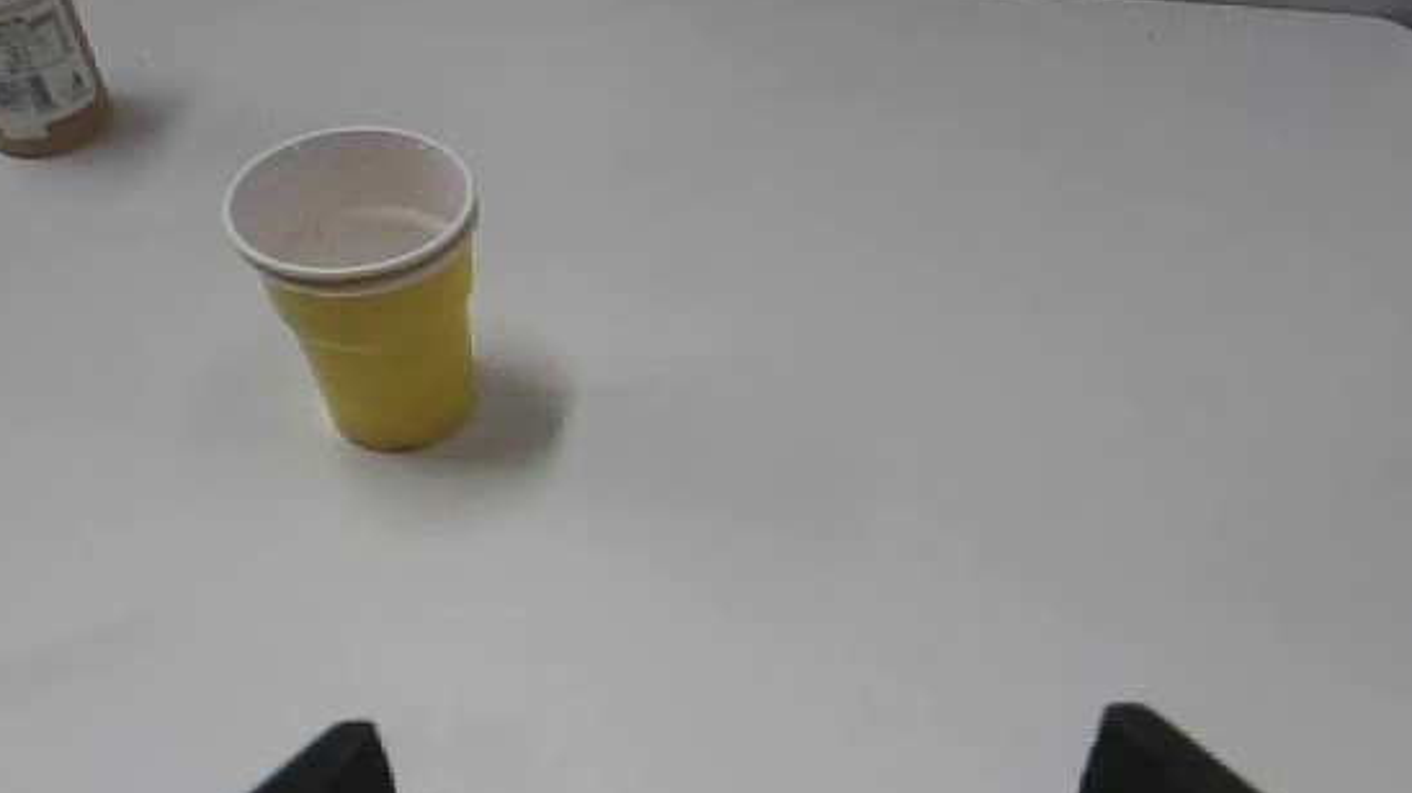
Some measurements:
From one end to the other, the paper cup @ (354, 217) is roughly 10 cm.
In reality, the paper cup @ (354, 217) is 6 cm wide.
The camera depth at the white label @ (11, 42) is 47 cm.
From where the picture was taken, the paper cup @ (354, 217) is about 41 cm away.
